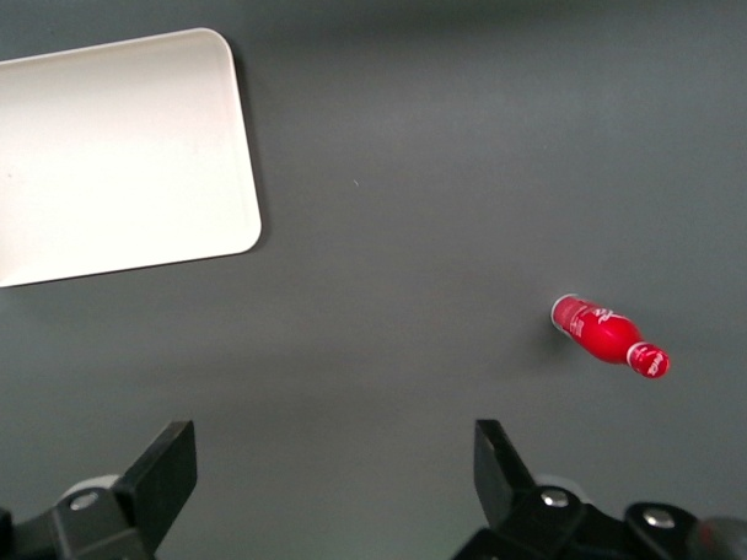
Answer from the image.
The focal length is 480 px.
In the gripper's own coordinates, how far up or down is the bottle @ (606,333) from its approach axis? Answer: Down: 5.3 cm
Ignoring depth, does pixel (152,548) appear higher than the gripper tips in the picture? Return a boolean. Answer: False
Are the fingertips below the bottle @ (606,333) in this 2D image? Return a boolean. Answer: True
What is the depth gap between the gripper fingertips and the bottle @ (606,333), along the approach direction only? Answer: Approximately 30.9 cm
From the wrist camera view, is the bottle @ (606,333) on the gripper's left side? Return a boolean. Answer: False
